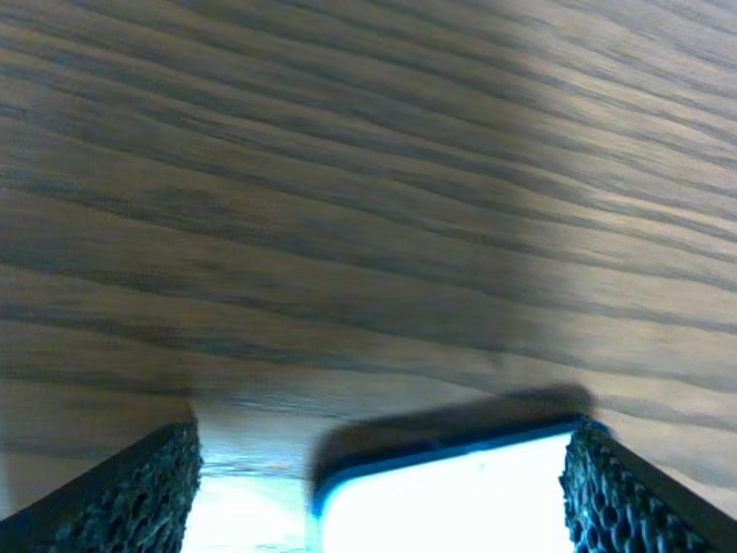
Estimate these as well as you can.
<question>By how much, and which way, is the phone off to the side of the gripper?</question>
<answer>19 mm right</answer>
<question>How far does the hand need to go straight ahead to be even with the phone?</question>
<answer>6 mm</answer>
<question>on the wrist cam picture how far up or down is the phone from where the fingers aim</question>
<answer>18 mm down</answer>
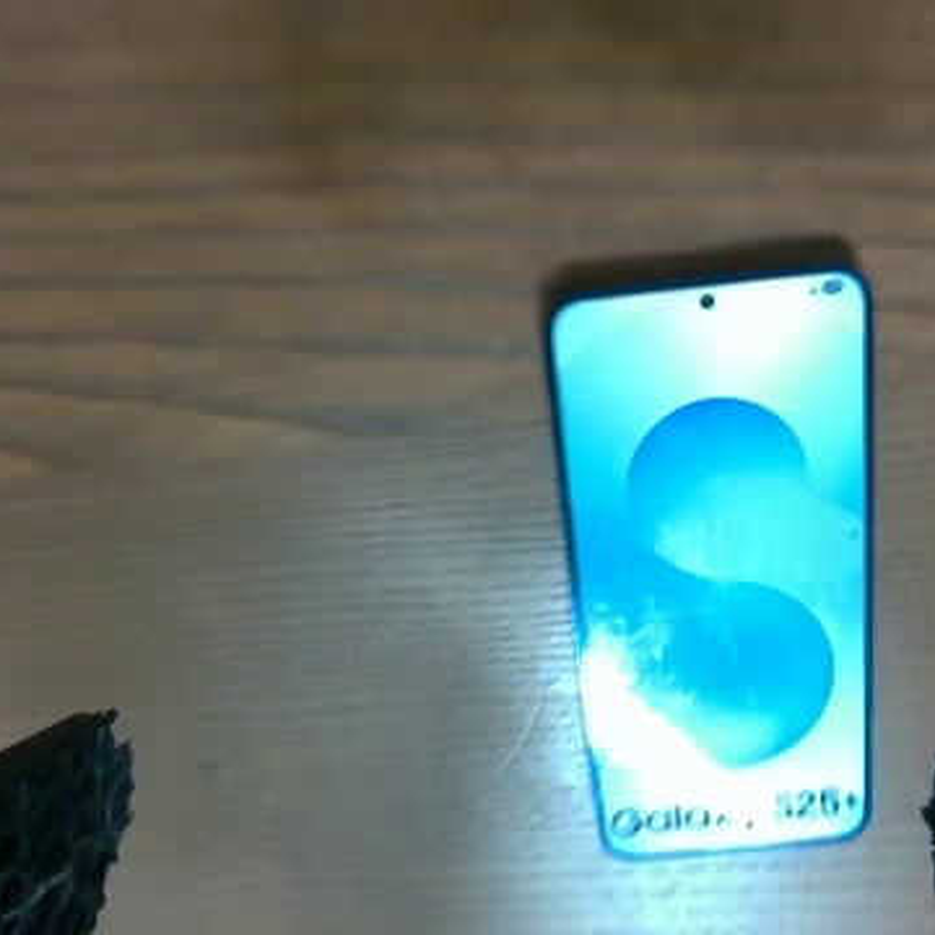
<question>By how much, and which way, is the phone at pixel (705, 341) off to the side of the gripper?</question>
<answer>40 mm right</answer>
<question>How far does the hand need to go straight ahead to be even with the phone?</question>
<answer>118 mm</answer>
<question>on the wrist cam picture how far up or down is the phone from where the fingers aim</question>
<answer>13 mm up</answer>
